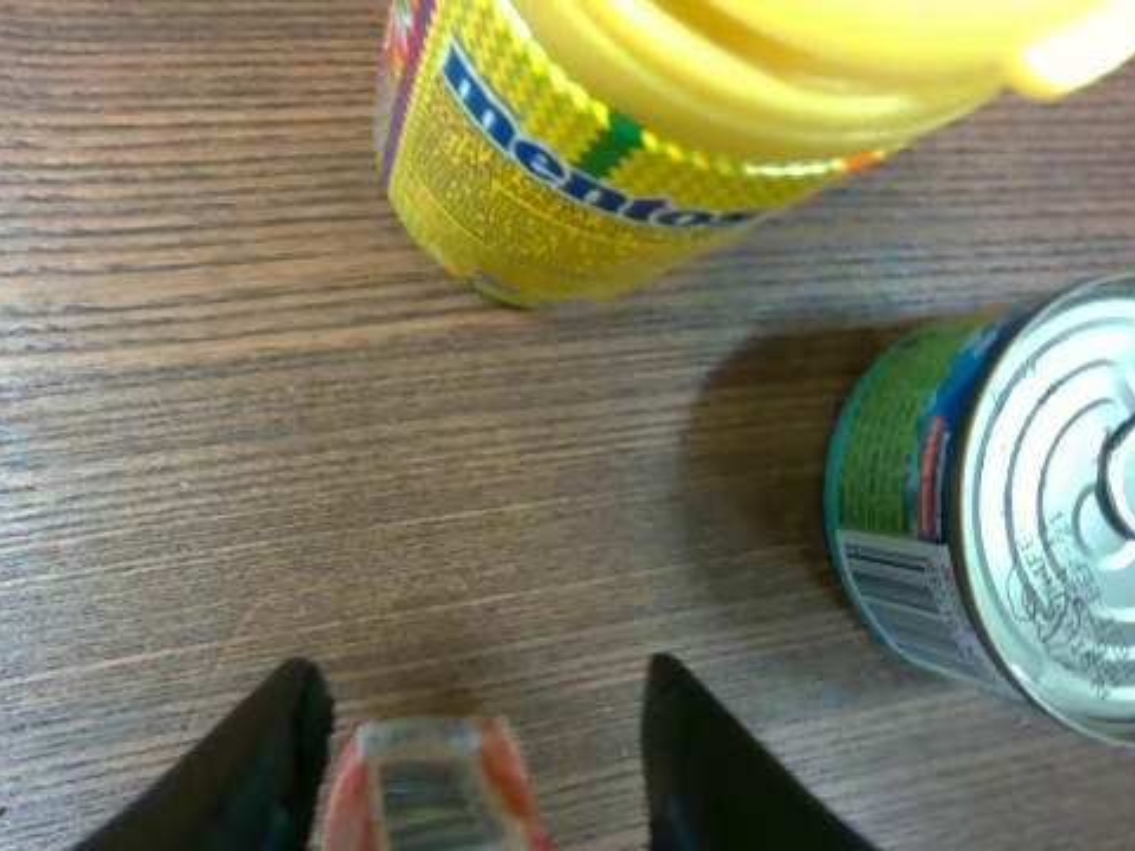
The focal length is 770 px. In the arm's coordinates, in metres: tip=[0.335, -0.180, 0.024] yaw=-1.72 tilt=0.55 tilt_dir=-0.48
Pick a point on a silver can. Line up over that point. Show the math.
Silver can: at (1032, 504)
Where the gripper would land: (434, 636)
Error right in the image ≈ 0.091 m
Error up in the image ≈ 0.025 m
Image right, in the arm's axes = (cos(yaw), sin(yaw)) = (cos(-1.72), sin(-1.72)) = (-0.149, -0.989)
Image up, in the arm's axes = (-sin(yaw), cos(yaw)) = (0.989, -0.149)
Move = error right * image right + error up * image up = 0.091 * (-0.149, -0.989) + 0.025 * (0.989, -0.149) = (0.011, -0.094) m
New position = tip + move = (0.335, -0.180) + (0.011, -0.094) = (0.346, -0.274) m
Length of the move = sqrt(0.011^2 + (-0.094)^2) = 0.095 m
Lined up already (within 0.02 m)? 0.095 >= 0.02, so no
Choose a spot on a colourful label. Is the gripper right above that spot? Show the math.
Colourful label: at (559, 202)
Where the gripper would land: (434, 636)
Error right in the image ≈ 0.006 m
Error up in the image ≈ 0.057 m
Image right, in the arm's axes = (cos(yaw), sin(yaw)) = (cos(-1.72), sin(-1.72)) = (-0.149, -0.989)
Image up, in the arm's axes = (-sin(yaw), cos(yaw)) = (0.989, -0.149)
Move = error right * image right + error up * image up = 0.006 * (-0.149, -0.989) + 0.057 * (0.989, -0.149) = (0.055, -0.014) m
New position = tip + move = (0.335, -0.180) + (0.055, -0.014) = (0.390, -0.194) m
Length of the move = sqrt(0.055^2 + (-0.014)^2) = 0.057 m
Lined up (within 0.02 m)? 0.057 >= 0.02, so no
